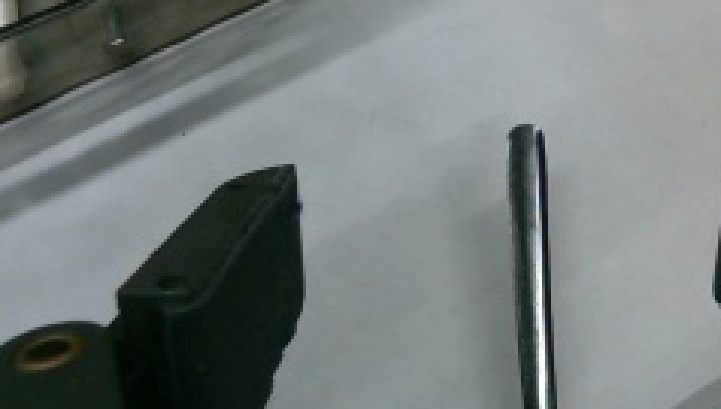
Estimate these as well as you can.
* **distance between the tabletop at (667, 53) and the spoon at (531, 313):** 9.6 cm
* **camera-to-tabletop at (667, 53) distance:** 18.6 cm
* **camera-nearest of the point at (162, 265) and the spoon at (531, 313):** the point at (162, 265)
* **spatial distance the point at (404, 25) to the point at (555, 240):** 7.7 cm
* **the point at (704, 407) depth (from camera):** 15.3 cm
